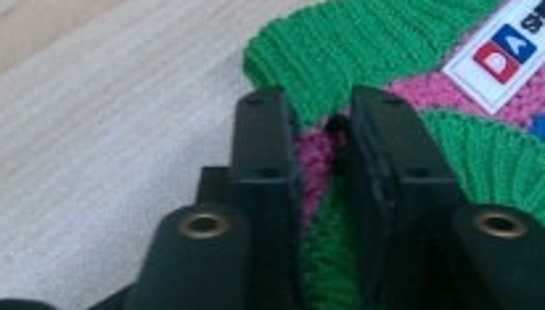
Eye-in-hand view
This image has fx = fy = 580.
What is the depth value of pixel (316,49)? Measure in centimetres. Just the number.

10.9

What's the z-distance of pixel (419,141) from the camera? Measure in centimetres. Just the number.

8.4

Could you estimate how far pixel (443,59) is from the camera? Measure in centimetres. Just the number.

11.2

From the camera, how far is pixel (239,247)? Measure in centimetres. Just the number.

6.8

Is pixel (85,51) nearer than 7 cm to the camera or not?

nope

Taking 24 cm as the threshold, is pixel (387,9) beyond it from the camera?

nope

